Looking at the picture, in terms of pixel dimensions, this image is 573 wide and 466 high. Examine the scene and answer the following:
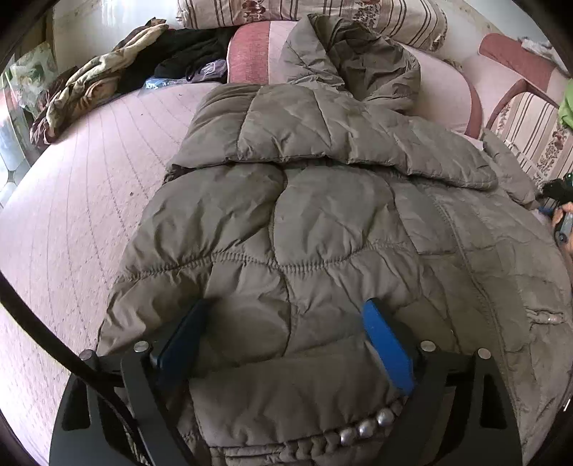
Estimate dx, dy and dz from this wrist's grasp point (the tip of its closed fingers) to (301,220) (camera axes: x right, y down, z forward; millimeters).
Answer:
(10, -47, 5)

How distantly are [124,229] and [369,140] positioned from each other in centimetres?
23.6

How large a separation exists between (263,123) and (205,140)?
0.165 ft

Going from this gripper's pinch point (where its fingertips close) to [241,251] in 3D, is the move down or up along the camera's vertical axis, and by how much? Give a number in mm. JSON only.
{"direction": "up", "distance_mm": 29}

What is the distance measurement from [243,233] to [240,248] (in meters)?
0.011

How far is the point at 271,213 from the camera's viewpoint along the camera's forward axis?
140mm

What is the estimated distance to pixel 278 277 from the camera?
0.112 metres

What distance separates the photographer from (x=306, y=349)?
0.295 feet

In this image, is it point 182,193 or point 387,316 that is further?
point 182,193

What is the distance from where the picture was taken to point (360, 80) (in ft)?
1.192

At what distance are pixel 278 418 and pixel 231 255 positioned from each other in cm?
8.6

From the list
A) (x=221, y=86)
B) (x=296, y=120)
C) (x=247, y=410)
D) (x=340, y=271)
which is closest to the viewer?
(x=247, y=410)

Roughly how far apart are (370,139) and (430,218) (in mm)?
87

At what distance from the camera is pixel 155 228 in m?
0.116

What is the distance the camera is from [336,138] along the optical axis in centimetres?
17.0

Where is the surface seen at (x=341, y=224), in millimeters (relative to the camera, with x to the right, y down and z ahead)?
(35, -10, 134)

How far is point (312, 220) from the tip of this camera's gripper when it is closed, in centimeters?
5.0

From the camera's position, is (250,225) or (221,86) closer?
(250,225)

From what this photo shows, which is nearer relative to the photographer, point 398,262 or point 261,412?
point 261,412

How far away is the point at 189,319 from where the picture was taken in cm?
8.5

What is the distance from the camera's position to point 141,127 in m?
0.287

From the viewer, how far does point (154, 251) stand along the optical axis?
0.107 metres

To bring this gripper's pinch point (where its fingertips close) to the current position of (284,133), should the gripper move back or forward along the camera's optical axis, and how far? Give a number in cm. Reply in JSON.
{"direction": "forward", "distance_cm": 3.5}

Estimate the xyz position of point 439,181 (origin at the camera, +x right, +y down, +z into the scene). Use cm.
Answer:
(17.7, -6.7, 20.0)

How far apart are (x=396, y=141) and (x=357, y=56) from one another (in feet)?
1.130

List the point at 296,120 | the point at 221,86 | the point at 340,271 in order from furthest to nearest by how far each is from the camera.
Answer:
the point at 221,86
the point at 296,120
the point at 340,271

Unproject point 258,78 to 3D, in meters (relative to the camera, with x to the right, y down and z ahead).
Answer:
(-0.065, -0.388, 0.424)
